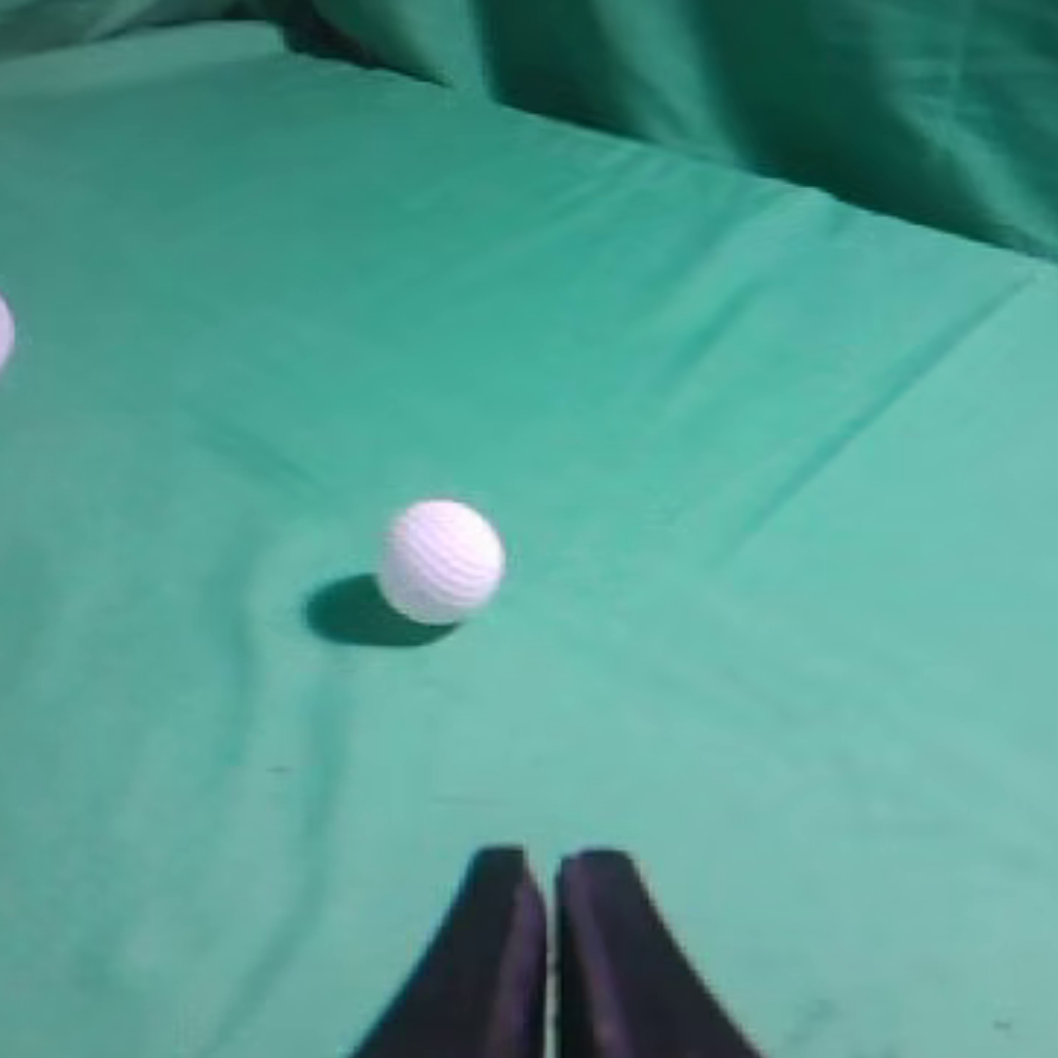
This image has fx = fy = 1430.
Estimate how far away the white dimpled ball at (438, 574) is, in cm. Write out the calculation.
Actual size ≈ 3.8 cm
Edges: (423, 620), (461, 506)
Size in pixels = √((461 − 423)² + (620 − 506)²) = 120 px
Distance from the camera = focal length × actual size / size in pixels = 1430 × 3.8 / 120 = 45.3 cm
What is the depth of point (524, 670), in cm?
45.7
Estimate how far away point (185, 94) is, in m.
0.876
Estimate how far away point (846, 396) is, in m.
0.596
